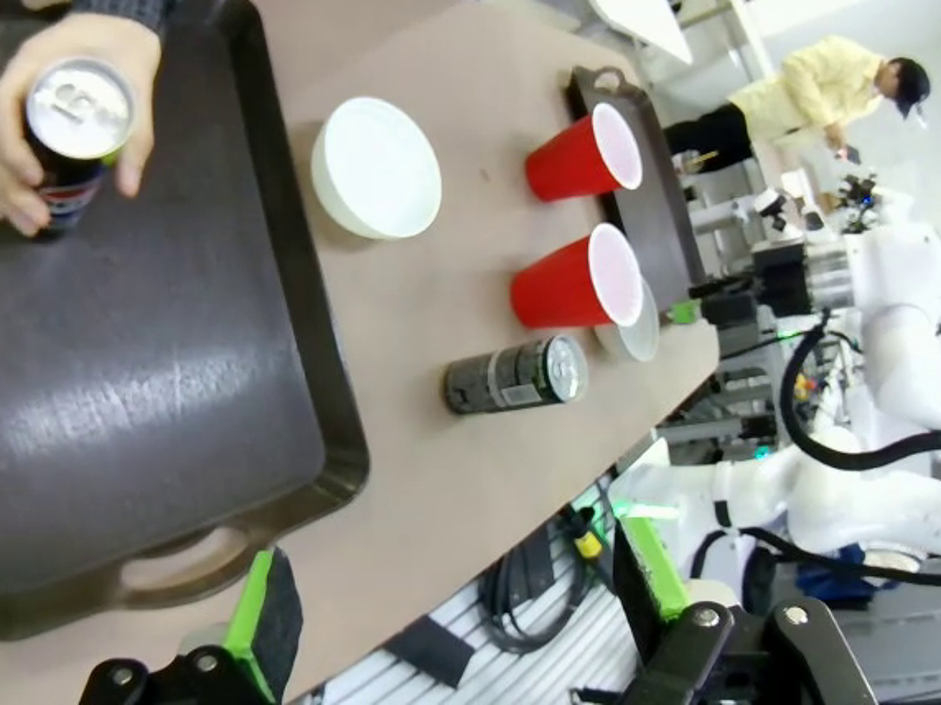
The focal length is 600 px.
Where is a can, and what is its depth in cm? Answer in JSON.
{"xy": [544, 371], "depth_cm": 42.2}
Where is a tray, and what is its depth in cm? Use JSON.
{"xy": [126, 387], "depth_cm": 31.8}
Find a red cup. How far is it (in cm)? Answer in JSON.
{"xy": [595, 157], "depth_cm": 59.2}
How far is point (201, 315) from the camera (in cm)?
36.2
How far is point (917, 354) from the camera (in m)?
0.464
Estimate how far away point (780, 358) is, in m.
2.066
